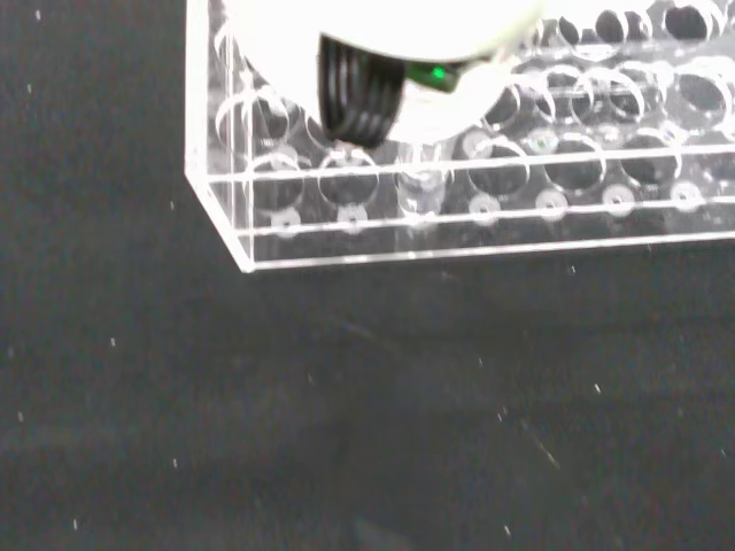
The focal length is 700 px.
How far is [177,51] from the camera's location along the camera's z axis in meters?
0.28

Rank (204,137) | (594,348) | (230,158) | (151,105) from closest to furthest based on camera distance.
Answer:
(204,137) < (230,158) < (594,348) < (151,105)

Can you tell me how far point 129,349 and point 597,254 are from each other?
0.17 m

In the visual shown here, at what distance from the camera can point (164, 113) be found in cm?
27.3

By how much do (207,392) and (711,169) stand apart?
19.5 centimetres

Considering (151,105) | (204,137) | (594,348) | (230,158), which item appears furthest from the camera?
(151,105)

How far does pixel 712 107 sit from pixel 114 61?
23.0 centimetres

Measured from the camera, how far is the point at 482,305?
0.809 feet

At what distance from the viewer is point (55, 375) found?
23.9 cm

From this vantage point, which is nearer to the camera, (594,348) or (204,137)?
(204,137)

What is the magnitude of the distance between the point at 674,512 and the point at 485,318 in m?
0.09

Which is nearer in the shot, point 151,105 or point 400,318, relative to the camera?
point 400,318

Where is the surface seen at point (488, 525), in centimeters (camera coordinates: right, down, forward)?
(3.7, 7.9, 22.3)

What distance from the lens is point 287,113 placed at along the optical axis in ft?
0.87

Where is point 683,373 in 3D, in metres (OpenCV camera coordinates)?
(0.105, 0.033, 0.238)

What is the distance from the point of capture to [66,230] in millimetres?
257

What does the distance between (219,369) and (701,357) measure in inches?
6.44

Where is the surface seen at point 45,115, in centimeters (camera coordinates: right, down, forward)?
(-12.5, -6.2, 27.2)

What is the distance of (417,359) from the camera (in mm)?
240

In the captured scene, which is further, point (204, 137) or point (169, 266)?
point (169, 266)

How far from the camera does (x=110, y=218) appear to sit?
0.848 feet

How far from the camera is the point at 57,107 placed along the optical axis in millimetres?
274

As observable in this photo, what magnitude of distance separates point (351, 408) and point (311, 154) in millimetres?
94
